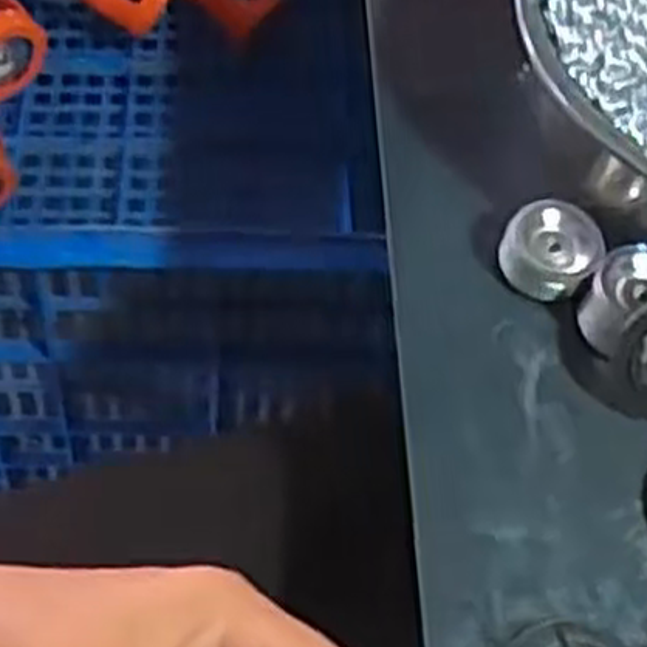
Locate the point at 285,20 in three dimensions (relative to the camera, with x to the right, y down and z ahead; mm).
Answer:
(-24, -194, 720)

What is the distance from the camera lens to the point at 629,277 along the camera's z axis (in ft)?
1.407

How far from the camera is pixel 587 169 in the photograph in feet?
1.473

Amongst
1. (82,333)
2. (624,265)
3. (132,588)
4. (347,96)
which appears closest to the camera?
(132,588)

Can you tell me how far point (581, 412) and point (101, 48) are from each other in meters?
0.458

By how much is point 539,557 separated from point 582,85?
0.163m

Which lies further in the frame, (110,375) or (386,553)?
(110,375)

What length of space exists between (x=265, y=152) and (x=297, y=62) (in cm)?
6.6

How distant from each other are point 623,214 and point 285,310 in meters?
0.324

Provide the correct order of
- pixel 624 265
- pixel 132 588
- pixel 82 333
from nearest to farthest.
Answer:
pixel 132 588 → pixel 624 265 → pixel 82 333

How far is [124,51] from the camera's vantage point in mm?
759

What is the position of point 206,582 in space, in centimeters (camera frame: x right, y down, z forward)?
(-3.0, 6.5, 29.7)

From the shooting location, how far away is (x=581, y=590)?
15.67 inches

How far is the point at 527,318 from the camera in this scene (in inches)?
17.75

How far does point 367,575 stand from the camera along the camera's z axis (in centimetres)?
46.6

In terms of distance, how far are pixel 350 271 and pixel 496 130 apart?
20.7 cm

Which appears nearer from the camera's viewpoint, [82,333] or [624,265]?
[624,265]

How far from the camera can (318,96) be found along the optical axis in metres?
0.691

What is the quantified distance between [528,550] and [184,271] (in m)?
0.325

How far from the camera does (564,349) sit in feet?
1.465

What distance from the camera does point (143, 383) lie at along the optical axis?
0.811m

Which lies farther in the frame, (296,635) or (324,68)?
(324,68)

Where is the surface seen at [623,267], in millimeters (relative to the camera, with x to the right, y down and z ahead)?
(109, -21, 428)
